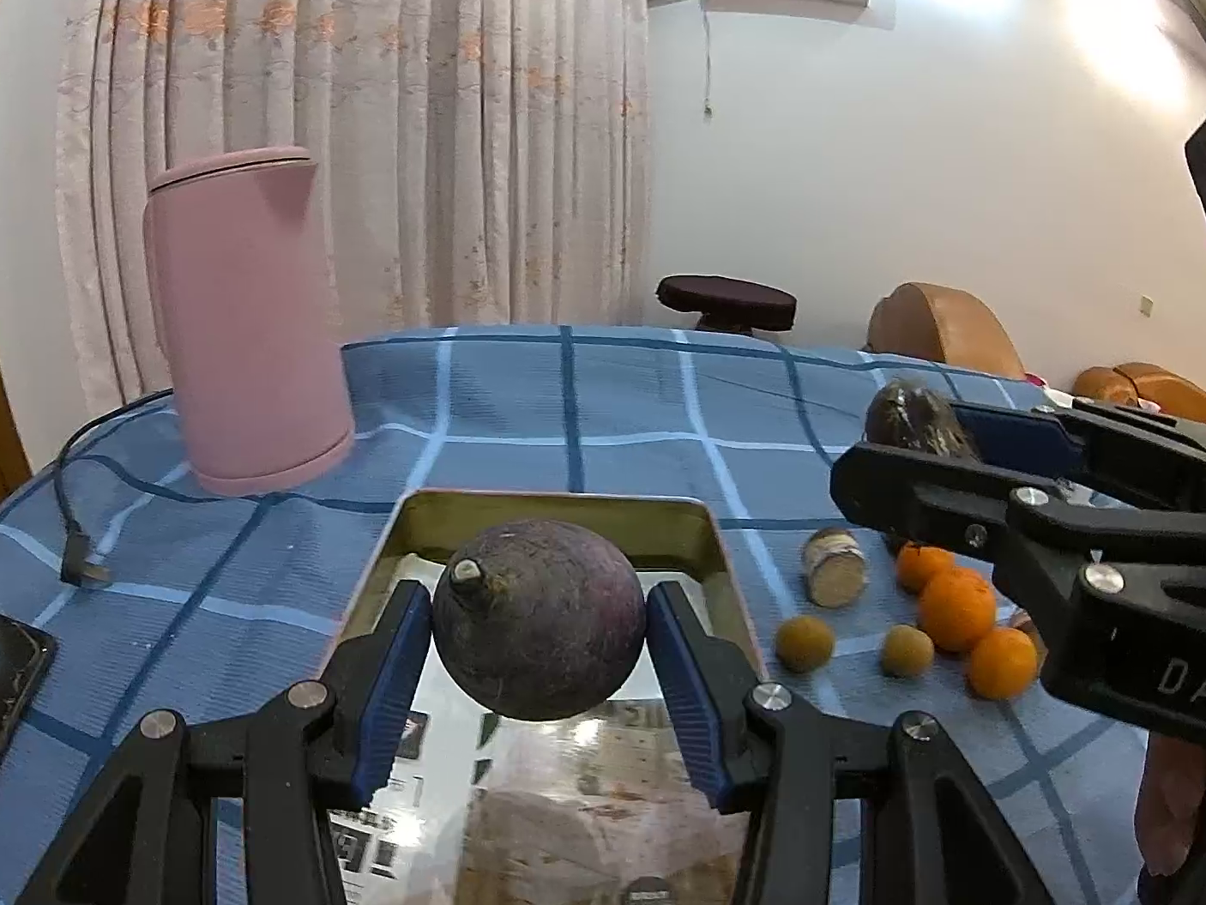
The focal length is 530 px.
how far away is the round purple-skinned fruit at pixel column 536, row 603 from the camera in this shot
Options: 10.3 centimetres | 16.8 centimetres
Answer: 10.3 centimetres
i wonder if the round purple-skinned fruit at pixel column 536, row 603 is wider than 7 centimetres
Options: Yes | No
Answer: No
